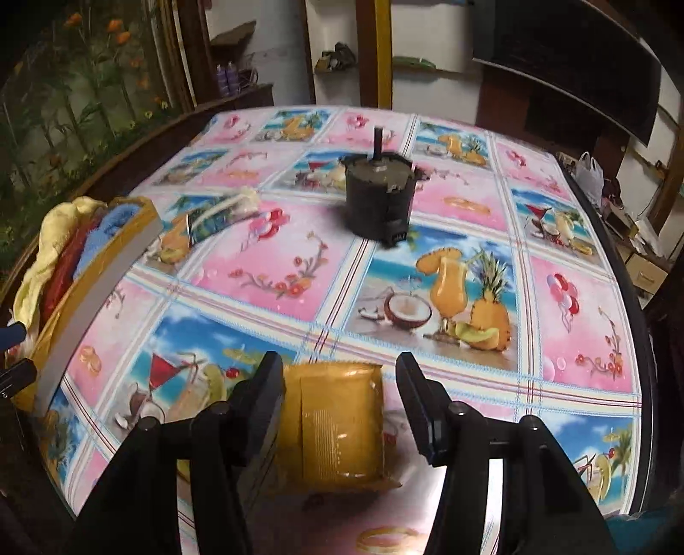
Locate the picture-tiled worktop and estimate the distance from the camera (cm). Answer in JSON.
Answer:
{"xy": [274, 264], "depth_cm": 21.1}

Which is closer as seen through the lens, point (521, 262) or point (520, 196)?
point (521, 262)

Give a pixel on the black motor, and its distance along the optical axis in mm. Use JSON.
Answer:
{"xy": [378, 200], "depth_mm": 187}

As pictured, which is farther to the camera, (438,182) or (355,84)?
(355,84)

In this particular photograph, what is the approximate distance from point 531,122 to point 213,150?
61.05 inches

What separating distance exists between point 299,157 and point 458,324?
0.310 meters

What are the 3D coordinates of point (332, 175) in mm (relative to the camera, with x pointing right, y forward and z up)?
(-7, 299, 139)

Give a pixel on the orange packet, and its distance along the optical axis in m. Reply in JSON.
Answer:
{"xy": [338, 427], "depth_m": 0.109}

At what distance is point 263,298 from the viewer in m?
0.191

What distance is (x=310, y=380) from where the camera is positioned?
0.130 metres

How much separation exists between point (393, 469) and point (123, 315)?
10.09 inches

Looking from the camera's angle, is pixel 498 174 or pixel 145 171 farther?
pixel 145 171

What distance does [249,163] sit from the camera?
1.139ft

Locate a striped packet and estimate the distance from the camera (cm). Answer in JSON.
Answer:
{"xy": [214, 217], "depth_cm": 23.9}

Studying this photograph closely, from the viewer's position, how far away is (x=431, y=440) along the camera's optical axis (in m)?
0.066

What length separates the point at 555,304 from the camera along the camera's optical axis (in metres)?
0.167

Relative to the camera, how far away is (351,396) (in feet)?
0.396

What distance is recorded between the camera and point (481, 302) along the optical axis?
0.176 m

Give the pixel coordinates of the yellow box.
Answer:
[92,273]

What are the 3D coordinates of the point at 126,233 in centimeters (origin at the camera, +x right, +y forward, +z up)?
(-22.5, 20.8, 5.9)

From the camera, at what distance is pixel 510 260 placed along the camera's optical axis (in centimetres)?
19.9

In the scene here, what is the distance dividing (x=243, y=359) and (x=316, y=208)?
165 millimetres
